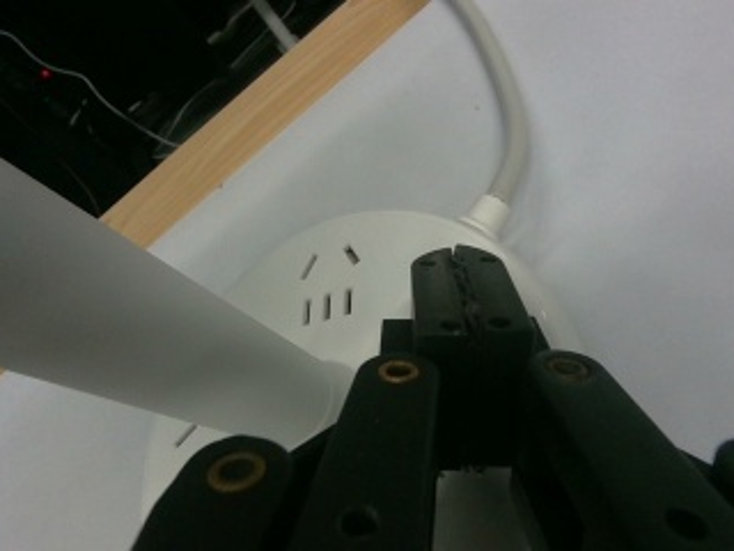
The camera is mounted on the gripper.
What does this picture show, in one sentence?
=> It shows a black gripper held over a round white power socket base with a pale column and a white cord, on a white surface.
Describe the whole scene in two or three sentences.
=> A black robot gripper with its jaws closed reaches over a round white base with power socket slots, which sits on a white surface. A pale column rises from the base toward the left, and a thick white cord leaves it at the top. Beyond a wood-coloured edge at the upper left is a dark area with thin cables and a small red light.
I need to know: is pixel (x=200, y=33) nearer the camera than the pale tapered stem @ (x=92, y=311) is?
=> no
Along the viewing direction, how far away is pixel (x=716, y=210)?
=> ~12.1 cm
